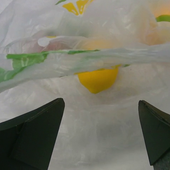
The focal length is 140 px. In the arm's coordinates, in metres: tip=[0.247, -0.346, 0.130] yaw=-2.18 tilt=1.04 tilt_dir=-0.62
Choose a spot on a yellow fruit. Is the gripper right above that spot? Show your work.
Yellow fruit: at (97, 79)
Going straight down, the gripper lands at: (102, 104)
Error right in the picture ≈ -0.008 m
Error up in the picture ≈ 0.039 m
Picture right, in the arm's axes = (cos(yaw), sin(yaw)) = (cos(-2.18), sin(-2.18)) = (-0.572, -0.820)
Picture up, in the arm's axes = (-sin(yaw), cos(yaw)) = (0.820, -0.572)
Move = error right * picture right + error up * picture up = -0.008 * (-0.572, -0.820) + 0.039 * (0.820, -0.572) = (0.037, -0.016) m
Goal = tip + move = (0.247, -0.346) + (0.037, -0.016) = (0.284, -0.362) m
Length of the move = sqrt(0.037^2 + (-0.016)^2) = 0.040 m
Lined up (within 0.02 m)? 0.040 >= 0.02, so no
